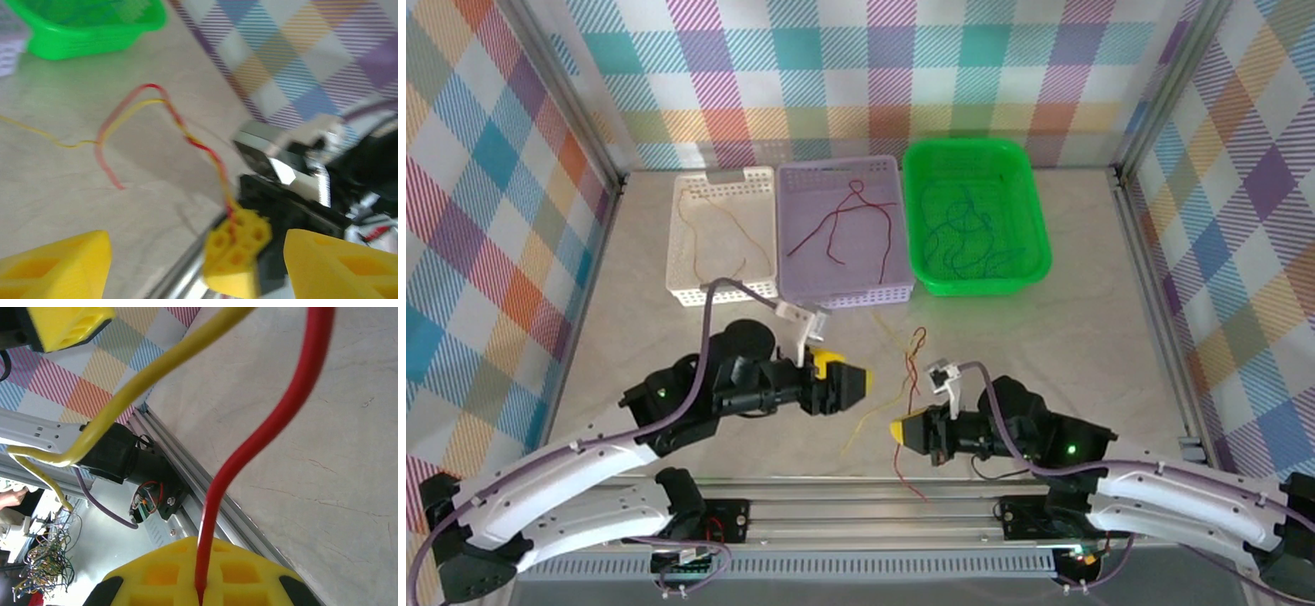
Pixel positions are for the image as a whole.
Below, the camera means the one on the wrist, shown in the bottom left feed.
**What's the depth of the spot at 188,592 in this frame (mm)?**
58mm.

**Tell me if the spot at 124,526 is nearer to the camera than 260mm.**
Nope.

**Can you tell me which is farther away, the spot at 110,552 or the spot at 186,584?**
The spot at 110,552.

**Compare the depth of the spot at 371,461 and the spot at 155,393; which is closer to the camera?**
The spot at 371,461.

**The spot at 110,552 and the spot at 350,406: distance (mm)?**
487mm.

